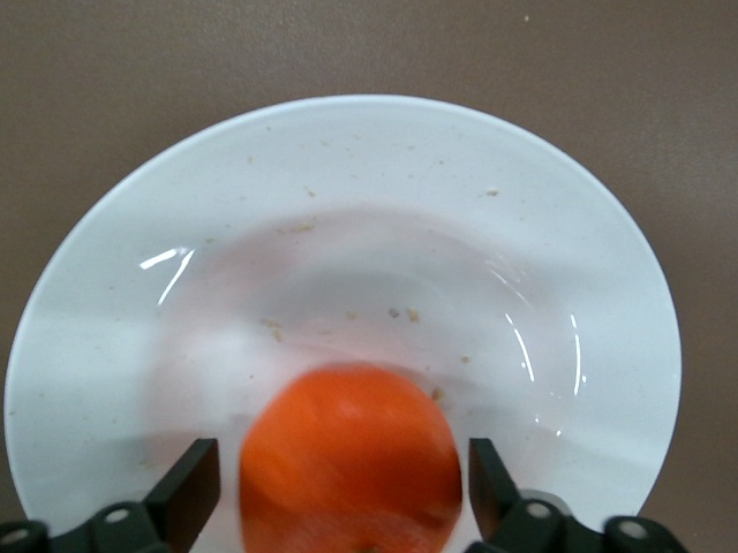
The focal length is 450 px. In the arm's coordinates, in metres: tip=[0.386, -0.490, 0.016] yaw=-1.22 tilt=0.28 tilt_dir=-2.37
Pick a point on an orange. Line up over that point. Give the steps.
Orange: at (351, 456)
Going straight down, the gripper lands at: (344, 450)
Gap right in the picture ~ 0.001 m
Gap up in the picture ~ 0.021 m
Picture right, in the arm's axes = (cos(yaw), sin(yaw)) = (cos(-1.22), sin(-1.22)) = (0.344, -0.939)
Picture up, in the arm's axes = (-sin(yaw), cos(yaw)) = (0.939, 0.344)
Move = gap right * picture right + gap up * picture up = 0.001 * (0.344, -0.939) + 0.021 * (0.939, 0.344) = (0.020, 0.006) m
Target = tip + move = (0.386, -0.490) + (0.020, 0.006) = (0.406, -0.484) m
Distance to move = sqrt(0.020**2 + 0.006**2) = 0.021 m
Already lined up (within 0.02 m)? 0.021 >= 0.02, so no
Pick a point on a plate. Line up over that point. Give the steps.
Plate: at (346, 184)
Going straight down, the gripper lands at: (344, 450)
Gap right in the picture ~ 0.006 m
Gap up in the picture ~ 0.095 m
Picture right, in the arm's axes = (cos(yaw), sin(yaw)) = (cos(-1.22), sin(-1.22)) = (0.344, -0.939)
Picture up, in the arm's axes = (-sin(yaw), cos(yaw)) = (0.939, 0.344)
Move = gap right * picture right + gap up * picture up = 0.006 * (0.344, -0.939) + 0.095 * (0.939, 0.344) = (0.091, 0.027) m
Target = tip + move = (0.386, -0.490) + (0.091, 0.027) = (0.477, -0.463) m
Distance to move = sqrt(0.091**2 + 0.027**2) = 0.095 m
Already lined up (within 0.02 m)? 0.095 >= 0.02, so no
